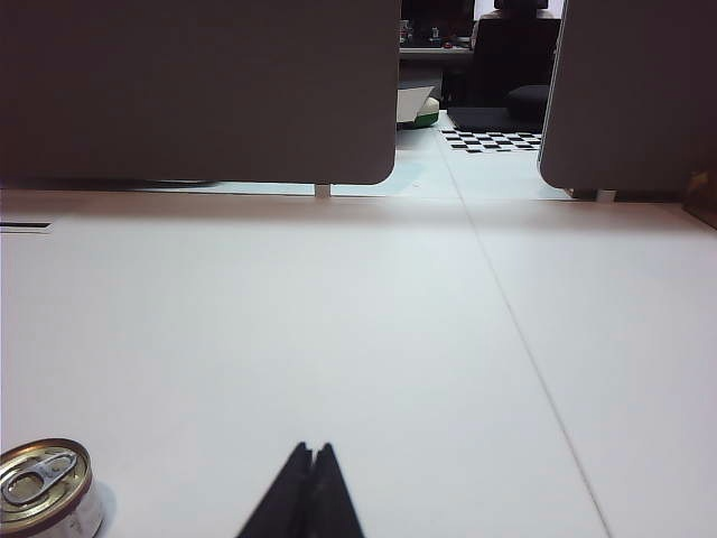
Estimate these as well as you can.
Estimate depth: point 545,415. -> About 34.5 cm from the camera.
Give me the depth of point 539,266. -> Around 54.7 cm.
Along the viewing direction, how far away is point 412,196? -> It's roughly 74.7 cm from the lens.
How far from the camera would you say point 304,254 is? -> Close to 56.4 cm.
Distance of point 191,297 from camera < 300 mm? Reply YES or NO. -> NO
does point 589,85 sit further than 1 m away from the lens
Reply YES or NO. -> NO
